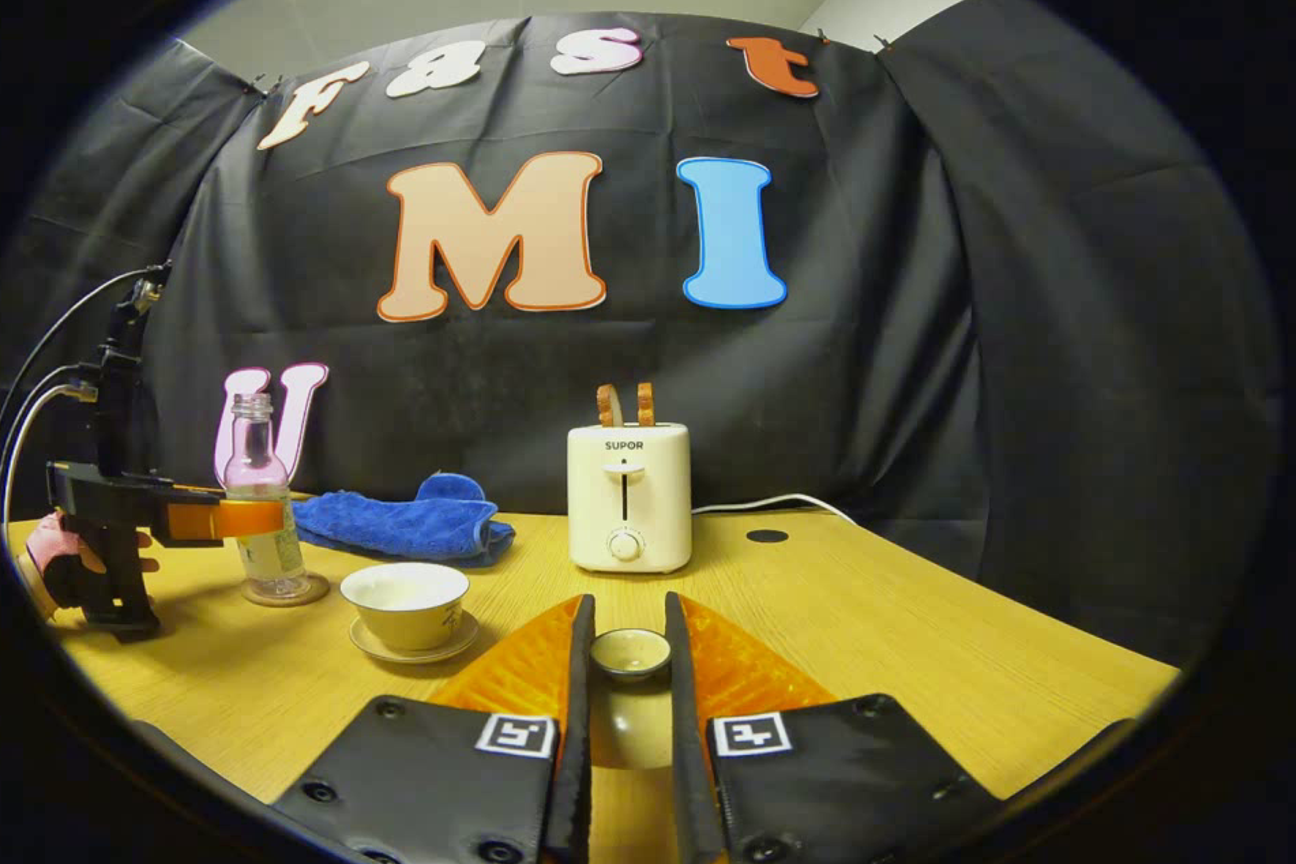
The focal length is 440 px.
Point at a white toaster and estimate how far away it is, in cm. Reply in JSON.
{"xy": [630, 499], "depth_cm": 43.1}
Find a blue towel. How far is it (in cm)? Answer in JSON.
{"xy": [436, 526], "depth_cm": 46.1}
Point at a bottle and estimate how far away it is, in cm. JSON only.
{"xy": [267, 476], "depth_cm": 27.6}
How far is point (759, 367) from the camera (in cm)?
66.6
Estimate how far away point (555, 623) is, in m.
0.12
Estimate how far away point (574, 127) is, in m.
0.66
